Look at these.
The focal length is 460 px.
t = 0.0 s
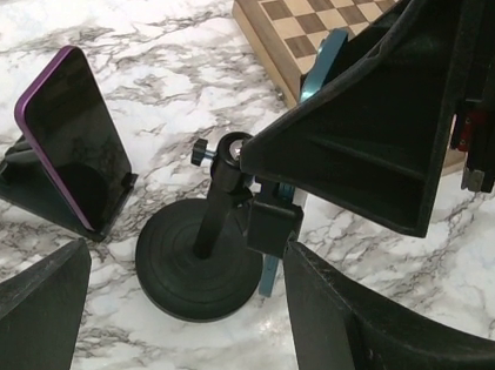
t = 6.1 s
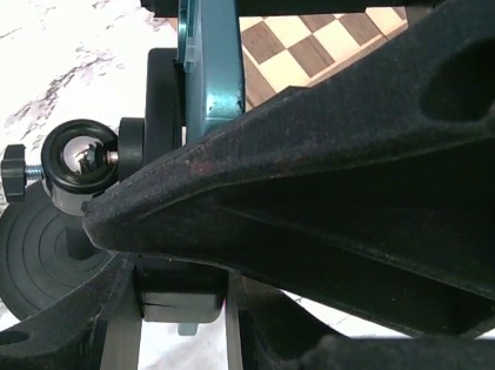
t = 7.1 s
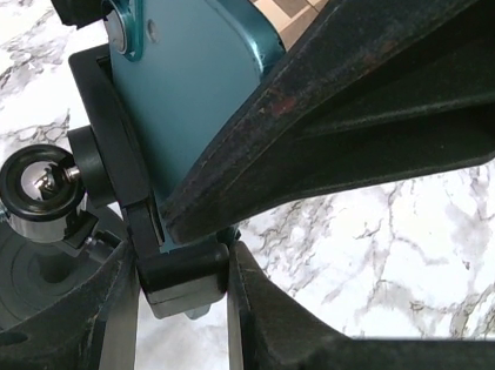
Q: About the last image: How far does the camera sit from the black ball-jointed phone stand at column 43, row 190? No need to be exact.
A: Looks like 14 cm.
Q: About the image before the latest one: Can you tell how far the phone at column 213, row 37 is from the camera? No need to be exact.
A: I'd say 8 cm.
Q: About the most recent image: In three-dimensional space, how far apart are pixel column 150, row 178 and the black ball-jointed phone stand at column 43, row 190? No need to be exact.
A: Estimated: 3 cm.
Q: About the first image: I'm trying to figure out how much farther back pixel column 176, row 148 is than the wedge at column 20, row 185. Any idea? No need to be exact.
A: About 7 cm.
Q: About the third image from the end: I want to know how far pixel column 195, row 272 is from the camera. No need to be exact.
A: Approximately 38 cm.
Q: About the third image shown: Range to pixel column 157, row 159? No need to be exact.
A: 13 cm, roughly.
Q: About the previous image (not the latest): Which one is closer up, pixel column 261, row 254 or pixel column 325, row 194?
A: Pixel column 325, row 194 is nearer.
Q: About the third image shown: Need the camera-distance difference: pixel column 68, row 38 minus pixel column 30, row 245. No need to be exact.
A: 8 cm farther.
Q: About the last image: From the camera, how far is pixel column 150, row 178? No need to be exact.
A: Roughly 14 cm.
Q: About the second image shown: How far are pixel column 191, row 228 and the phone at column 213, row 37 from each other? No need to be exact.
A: Best guess: 4 cm.
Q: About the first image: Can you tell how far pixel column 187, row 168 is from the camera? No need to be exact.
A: 45 cm, roughly.
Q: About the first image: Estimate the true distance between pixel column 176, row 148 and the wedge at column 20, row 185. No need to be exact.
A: approx 15 cm
